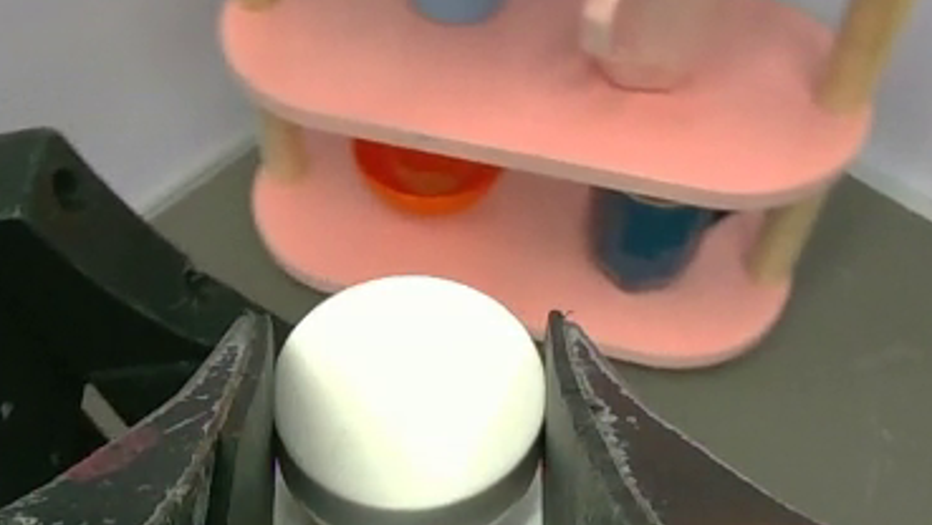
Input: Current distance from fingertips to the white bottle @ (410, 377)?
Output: 0.012 m.
